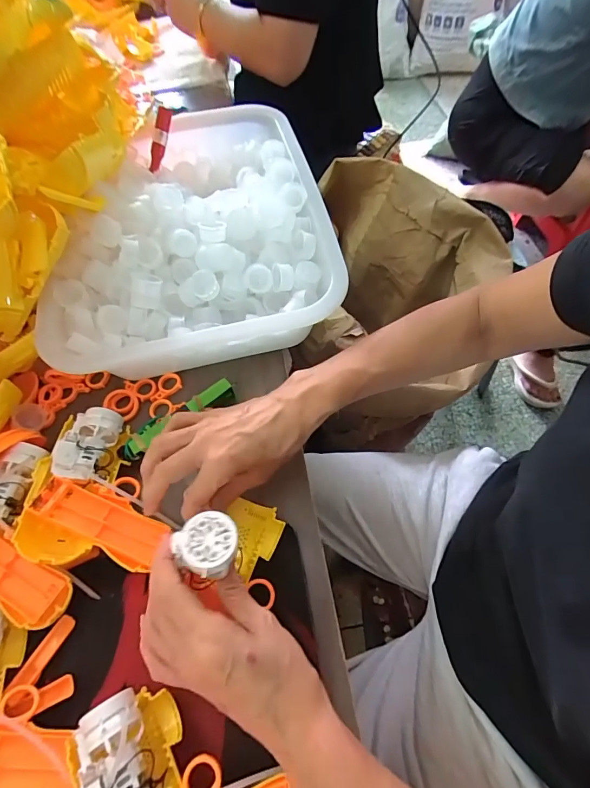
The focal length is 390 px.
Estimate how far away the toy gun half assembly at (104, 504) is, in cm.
35.2
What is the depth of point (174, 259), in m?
0.422
